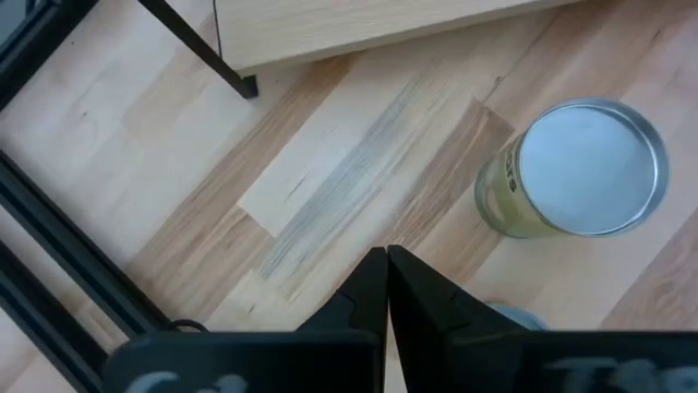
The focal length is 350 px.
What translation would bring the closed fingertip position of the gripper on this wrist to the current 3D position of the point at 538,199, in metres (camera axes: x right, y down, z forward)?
(0.081, -0.019, 0.062)

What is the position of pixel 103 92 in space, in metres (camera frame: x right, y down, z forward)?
(-0.220, -0.095, 0.308)

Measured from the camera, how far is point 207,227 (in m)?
0.28

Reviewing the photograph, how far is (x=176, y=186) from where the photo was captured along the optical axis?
29.2cm

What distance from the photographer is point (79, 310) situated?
28.9 cm

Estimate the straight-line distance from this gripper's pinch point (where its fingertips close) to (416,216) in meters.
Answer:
0.16

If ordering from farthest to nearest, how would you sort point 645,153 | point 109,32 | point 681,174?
point 109,32
point 681,174
point 645,153

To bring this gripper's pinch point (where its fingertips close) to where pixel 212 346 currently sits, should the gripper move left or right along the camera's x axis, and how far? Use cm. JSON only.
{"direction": "left", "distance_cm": 2.4}

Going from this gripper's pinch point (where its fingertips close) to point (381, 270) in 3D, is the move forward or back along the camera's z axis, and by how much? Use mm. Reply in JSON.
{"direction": "back", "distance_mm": 25}

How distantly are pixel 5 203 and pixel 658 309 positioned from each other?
0.50 metres

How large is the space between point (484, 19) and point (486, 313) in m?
0.24

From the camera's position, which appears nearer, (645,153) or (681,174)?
(645,153)

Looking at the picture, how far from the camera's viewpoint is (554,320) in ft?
0.83

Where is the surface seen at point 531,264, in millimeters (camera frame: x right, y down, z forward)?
(131, 47, 257)

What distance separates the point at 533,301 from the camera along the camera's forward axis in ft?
0.83

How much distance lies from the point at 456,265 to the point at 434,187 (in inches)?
2.40

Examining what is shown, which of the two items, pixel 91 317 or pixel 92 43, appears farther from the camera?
pixel 92 43

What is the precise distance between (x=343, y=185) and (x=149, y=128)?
6.86 inches

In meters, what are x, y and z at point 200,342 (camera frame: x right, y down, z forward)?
(-0.015, 0.014, 0.035)

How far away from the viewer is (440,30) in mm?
244

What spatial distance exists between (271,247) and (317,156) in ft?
0.26

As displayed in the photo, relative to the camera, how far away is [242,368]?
1.40 inches

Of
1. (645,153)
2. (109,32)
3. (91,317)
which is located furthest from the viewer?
(109,32)

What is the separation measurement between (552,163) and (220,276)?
243mm

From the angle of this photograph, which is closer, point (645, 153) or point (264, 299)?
point (645, 153)

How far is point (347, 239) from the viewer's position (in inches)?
10.74

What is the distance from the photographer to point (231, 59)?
249 millimetres
